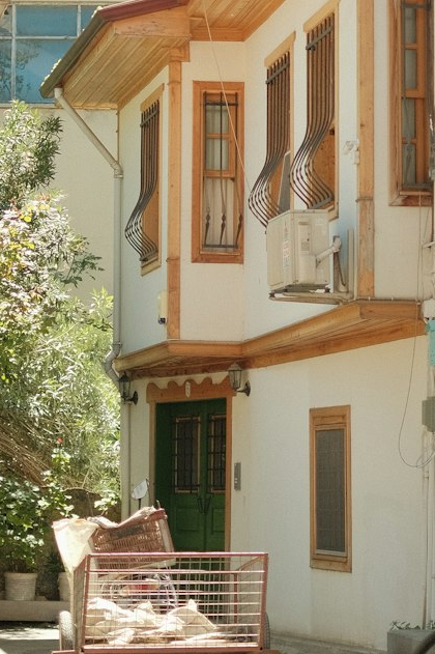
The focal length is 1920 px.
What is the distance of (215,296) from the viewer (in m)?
20.8

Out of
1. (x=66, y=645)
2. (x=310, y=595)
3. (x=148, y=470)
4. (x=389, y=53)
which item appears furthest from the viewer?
(x=148, y=470)

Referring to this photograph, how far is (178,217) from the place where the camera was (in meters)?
20.7

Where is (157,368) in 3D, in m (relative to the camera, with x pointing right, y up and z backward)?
(-0.74, -0.51, -23.99)

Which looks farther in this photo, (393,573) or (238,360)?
(238,360)

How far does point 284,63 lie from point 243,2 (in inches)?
40.4

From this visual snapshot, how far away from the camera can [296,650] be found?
1872cm

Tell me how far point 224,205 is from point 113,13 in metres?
2.39

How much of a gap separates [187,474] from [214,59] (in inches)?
229

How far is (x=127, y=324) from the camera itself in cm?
2425

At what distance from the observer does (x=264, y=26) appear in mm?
20158

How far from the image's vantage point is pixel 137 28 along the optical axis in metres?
20.3

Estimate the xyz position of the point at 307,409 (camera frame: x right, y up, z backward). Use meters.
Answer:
(0.91, -0.83, -19.59)

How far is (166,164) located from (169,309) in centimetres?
160

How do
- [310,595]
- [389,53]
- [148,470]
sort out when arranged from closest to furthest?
1. [389,53]
2. [310,595]
3. [148,470]

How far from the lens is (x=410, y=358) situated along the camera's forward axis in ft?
55.2

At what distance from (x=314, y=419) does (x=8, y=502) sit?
15.4 feet

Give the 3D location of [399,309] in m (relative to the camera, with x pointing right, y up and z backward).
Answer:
(1.53, 0.15, -16.17)

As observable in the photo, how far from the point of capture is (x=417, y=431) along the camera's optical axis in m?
16.7

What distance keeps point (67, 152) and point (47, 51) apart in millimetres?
1961

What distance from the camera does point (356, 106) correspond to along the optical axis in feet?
53.4

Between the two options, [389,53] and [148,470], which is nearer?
[389,53]

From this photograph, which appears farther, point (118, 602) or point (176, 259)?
point (176, 259)
